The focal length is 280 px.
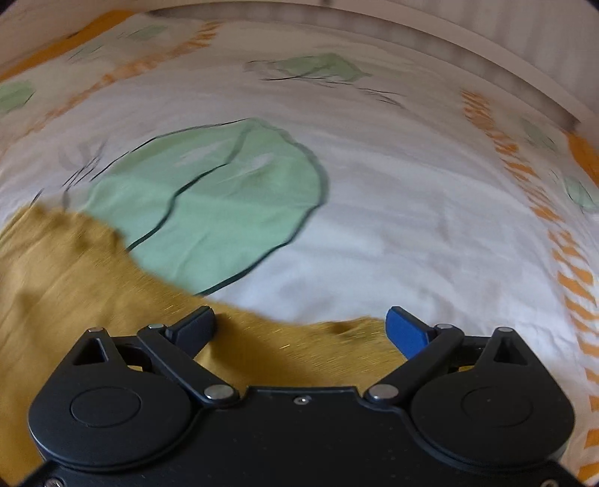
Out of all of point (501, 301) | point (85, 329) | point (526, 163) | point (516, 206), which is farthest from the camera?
point (526, 163)

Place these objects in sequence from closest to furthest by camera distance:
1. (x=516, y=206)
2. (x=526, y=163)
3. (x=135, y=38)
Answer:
(x=516, y=206)
(x=526, y=163)
(x=135, y=38)

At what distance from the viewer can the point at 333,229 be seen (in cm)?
18.9

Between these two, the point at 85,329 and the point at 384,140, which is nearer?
the point at 85,329

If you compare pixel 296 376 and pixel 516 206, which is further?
pixel 516 206

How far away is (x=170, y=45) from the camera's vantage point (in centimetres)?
58.6

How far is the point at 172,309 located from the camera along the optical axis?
139mm

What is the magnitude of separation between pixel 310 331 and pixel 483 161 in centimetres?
34.1

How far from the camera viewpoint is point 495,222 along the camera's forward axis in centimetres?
22.3

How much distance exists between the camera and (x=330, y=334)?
0.134 m

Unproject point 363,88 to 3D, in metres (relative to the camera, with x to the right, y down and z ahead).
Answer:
(0.109, -0.288, 0.440)

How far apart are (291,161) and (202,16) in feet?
2.991

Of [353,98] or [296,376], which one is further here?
[353,98]

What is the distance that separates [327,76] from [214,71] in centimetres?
21.9

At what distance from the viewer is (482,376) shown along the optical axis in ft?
0.182

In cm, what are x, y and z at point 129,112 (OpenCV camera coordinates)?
(-24.7, -19.1, 30.7)

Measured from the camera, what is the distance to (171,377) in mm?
63

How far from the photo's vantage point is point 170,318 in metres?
0.135

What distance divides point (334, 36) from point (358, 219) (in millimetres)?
731

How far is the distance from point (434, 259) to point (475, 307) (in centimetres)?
4.5

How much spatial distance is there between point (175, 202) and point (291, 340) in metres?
0.137

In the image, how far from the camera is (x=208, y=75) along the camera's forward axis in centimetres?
42.7

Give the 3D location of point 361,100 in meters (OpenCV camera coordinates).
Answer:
(0.090, -0.229, 0.388)
